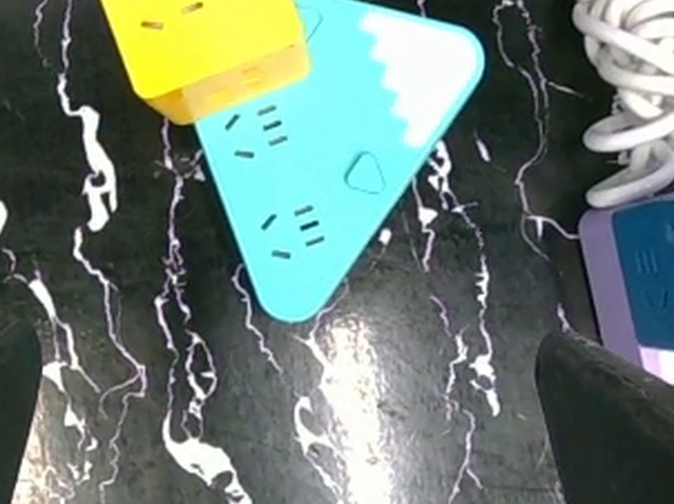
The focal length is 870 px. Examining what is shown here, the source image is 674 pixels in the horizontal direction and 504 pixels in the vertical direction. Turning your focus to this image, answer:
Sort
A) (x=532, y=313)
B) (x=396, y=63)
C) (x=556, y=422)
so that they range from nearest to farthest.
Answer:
(x=556, y=422) → (x=396, y=63) → (x=532, y=313)

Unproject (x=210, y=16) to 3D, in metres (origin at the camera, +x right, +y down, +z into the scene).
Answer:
(-0.041, -0.076, 0.279)

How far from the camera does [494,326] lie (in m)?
0.39

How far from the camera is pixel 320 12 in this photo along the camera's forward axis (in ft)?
1.11

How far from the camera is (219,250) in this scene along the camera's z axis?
367 mm

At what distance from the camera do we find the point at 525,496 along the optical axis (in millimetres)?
383

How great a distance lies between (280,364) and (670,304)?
156mm

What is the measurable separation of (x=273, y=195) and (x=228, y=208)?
0.02 meters

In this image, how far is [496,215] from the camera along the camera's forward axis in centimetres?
39.0

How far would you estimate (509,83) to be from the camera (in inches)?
15.58

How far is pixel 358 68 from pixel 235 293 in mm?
106

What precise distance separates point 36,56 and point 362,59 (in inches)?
5.42

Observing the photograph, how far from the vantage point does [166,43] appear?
279 millimetres

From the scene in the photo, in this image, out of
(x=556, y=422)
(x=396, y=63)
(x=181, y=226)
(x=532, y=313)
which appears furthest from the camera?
(x=532, y=313)

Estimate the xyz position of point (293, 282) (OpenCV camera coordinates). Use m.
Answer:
(-0.017, 0.012, 0.338)

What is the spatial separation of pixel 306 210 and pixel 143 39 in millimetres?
95

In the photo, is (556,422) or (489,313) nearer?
(556,422)

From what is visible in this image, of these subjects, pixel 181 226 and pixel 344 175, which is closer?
pixel 344 175

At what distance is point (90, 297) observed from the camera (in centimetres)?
35.6

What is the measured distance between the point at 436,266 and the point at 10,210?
0.18 m

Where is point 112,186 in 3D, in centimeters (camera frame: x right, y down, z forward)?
(-9.4, -2.8, 36.1)

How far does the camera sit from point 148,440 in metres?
0.36

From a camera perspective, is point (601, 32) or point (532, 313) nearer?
point (601, 32)
